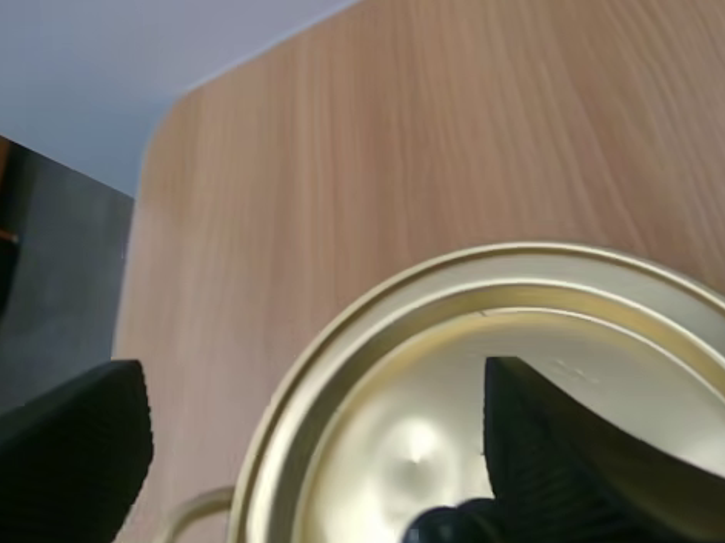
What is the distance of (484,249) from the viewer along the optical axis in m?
0.180

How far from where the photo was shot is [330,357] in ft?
0.647

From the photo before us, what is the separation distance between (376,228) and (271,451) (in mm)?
135

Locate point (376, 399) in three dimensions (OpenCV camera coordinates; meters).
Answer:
(0.004, 0.040, 0.191)

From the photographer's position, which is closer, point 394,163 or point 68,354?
point 394,163

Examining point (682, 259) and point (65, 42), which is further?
point (65, 42)

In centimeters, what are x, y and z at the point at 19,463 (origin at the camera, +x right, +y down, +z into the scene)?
(-4.4, 2.5, 7.9)

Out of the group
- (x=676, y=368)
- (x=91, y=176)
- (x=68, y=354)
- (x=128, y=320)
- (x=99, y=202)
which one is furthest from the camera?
(x=99, y=202)

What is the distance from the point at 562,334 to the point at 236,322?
0.681 ft

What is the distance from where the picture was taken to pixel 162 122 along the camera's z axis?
44.5 cm

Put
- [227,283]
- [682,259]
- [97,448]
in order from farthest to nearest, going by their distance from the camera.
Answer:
[227,283] > [682,259] > [97,448]

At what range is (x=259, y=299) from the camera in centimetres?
32.7

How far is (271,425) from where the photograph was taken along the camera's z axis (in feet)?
0.652

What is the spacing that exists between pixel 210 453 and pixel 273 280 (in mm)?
93

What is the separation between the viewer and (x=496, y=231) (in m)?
0.261

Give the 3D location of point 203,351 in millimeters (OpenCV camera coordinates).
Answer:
(-87, 44, 337)

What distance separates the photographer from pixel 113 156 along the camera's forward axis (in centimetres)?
50.5

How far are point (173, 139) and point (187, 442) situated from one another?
219 mm

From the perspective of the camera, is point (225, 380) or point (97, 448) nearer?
point (97, 448)

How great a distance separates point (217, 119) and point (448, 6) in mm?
174

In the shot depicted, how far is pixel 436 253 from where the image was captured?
0.901 ft

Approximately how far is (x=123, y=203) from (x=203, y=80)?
4.958 feet

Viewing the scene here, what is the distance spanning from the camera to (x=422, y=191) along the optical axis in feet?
0.953
